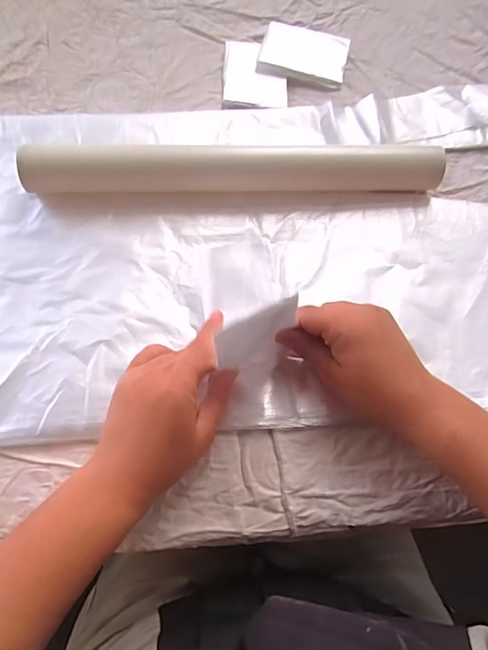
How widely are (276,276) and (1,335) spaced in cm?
22.6

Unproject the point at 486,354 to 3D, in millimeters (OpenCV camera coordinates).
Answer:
(197, 24, 363)

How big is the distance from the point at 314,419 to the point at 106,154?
27.8 centimetres

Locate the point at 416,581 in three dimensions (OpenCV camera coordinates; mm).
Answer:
(164, 244, 425)

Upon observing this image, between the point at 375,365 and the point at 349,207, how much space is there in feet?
0.56

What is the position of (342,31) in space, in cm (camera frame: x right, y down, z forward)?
(10.9, -32.3, 49.2)

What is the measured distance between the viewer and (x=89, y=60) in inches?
18.04

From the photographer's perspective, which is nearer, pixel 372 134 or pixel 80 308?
pixel 80 308

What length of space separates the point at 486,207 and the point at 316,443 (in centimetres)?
27.0

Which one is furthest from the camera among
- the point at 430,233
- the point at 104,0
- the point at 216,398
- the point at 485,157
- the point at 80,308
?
the point at 104,0

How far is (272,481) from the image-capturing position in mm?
331

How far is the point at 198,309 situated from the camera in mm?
364

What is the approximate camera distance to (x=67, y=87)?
44.5 cm

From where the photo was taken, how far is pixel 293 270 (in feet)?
1.26

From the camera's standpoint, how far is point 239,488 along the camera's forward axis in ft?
1.08

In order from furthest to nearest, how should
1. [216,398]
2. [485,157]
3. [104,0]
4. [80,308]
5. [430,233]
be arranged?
1. [104,0]
2. [485,157]
3. [430,233]
4. [80,308]
5. [216,398]

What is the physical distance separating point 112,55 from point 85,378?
343mm

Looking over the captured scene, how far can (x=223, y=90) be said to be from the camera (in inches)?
17.71

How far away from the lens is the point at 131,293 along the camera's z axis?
14.47 inches

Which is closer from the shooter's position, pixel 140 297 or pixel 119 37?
pixel 140 297

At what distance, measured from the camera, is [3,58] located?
45.2 cm

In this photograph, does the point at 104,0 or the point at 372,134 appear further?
the point at 104,0

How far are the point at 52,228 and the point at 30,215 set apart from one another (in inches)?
0.96
